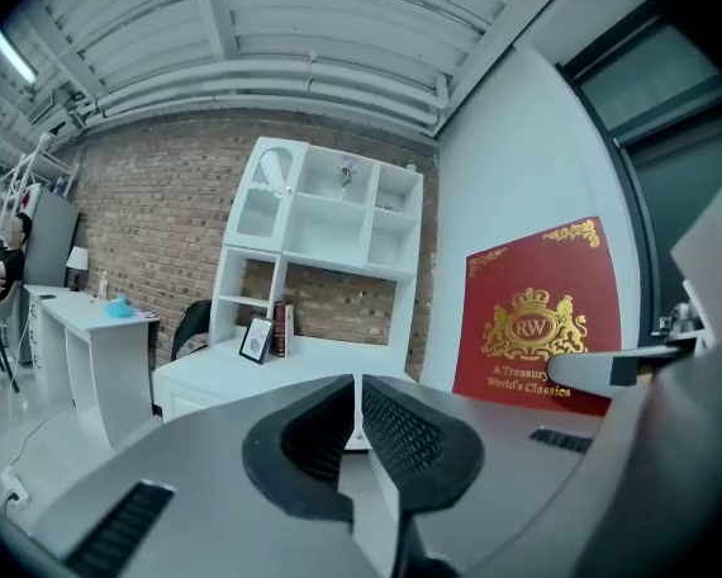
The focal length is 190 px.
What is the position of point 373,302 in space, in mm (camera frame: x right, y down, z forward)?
(81, 90, 1279)

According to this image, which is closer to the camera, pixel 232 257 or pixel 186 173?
pixel 232 257

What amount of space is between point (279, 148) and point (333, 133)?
2.116ft

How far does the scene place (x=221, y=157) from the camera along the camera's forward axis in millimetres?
1065

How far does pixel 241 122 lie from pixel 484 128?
72.39 inches

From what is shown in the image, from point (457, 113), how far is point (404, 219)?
1194 mm

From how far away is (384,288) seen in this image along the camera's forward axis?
1297 mm

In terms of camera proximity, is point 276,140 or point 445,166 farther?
point 445,166

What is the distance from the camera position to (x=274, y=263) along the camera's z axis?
1134 mm

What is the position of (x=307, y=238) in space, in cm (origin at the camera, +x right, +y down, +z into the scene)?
(-33.4, -31.1, 113.5)

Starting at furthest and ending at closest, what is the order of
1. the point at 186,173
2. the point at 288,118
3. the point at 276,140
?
the point at 288,118, the point at 186,173, the point at 276,140

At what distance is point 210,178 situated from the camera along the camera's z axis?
105.2cm

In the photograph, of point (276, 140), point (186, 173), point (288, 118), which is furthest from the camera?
point (288, 118)

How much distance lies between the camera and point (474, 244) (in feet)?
3.39

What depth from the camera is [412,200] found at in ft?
3.71

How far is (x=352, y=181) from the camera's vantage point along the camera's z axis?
1097 mm

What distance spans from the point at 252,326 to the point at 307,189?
86.9cm

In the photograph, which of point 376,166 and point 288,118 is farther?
point 288,118

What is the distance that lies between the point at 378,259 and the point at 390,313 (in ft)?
1.26

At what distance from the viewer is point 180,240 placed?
39.69 inches

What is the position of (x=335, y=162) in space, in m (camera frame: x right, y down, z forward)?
(-0.150, -0.750, 0.999)

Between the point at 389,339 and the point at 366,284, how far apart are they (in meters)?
0.39

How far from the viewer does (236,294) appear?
0.99 meters
